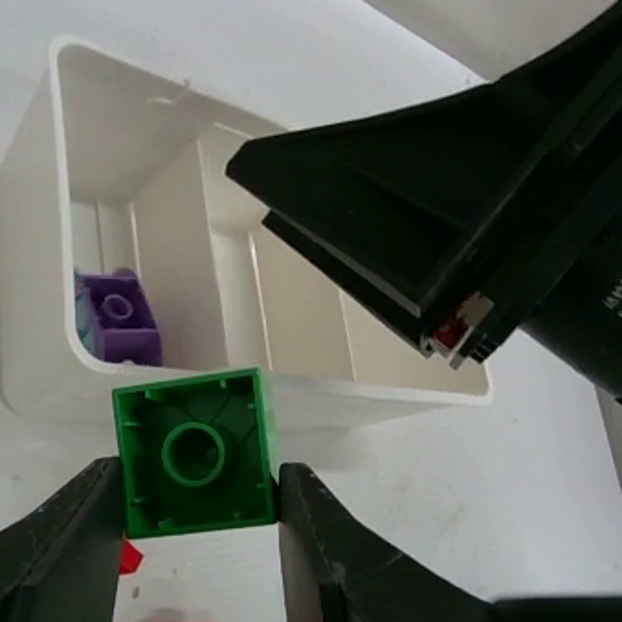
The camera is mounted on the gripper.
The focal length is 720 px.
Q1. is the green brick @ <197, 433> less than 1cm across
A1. no

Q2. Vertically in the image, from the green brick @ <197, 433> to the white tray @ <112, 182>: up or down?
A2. up

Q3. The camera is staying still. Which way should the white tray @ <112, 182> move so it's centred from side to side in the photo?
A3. right

